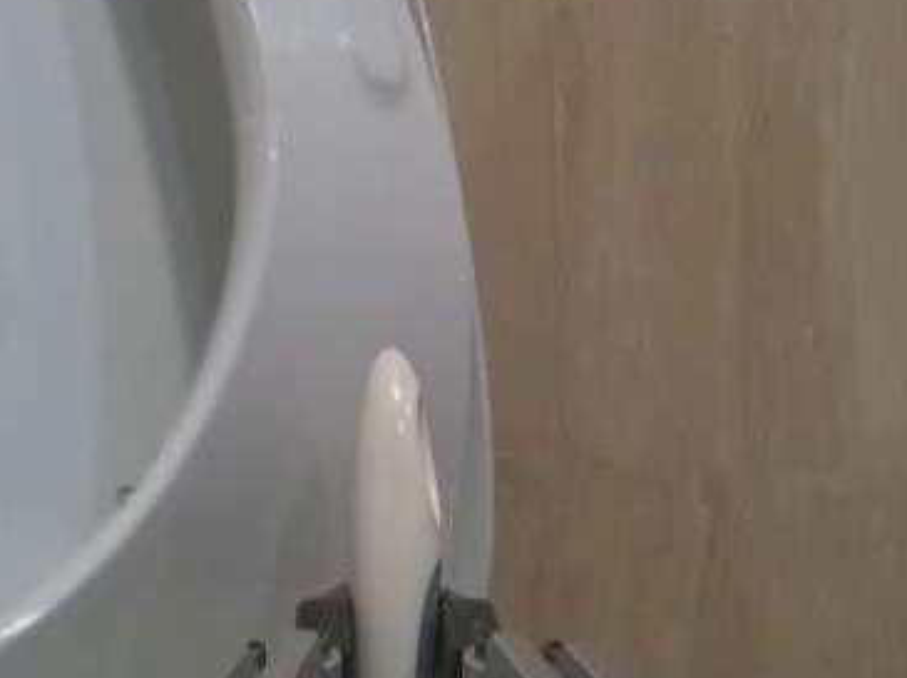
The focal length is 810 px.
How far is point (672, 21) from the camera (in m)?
0.498
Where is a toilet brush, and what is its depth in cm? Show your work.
Pixel: (393, 507)
Endpoints: (352, 531), (442, 534)
Apparent span = sqrt((442 - 352)**2 + (534 - 531)**2) = 90 px
Actual span ~ 2.0 cm
Depth = focal length * actual span / apparent span = 810 * 2.0 / 90 = 18.0 cm
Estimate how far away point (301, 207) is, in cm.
21.9
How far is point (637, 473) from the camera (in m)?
0.503
